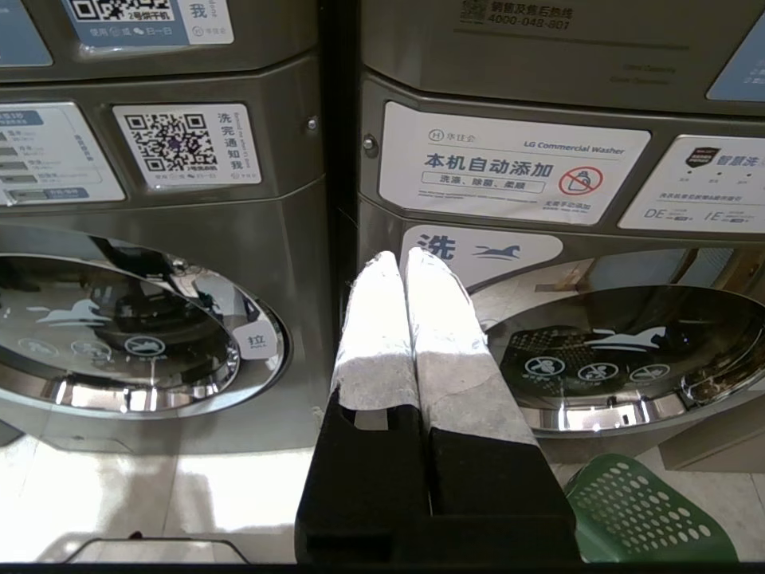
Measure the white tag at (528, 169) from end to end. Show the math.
True size ≈ 18.9 cm
Opposite edges: (382, 153), (622, 180)
Size in the image = √((622 - 382)² + (180 - 153)²) = 242 px
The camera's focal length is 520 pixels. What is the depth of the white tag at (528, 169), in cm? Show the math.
Distance from the camera = focal length · true size / size in the image = 520 · 18.9 / 242 = 40.6 cm
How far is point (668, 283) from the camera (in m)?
0.533
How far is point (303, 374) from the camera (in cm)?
82.3
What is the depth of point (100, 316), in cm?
65.8
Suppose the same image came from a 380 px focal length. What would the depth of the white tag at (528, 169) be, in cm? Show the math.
Distance from the camera = focal length · true size / size in the image = 380 · 18.9 / 242 = 29.7 cm
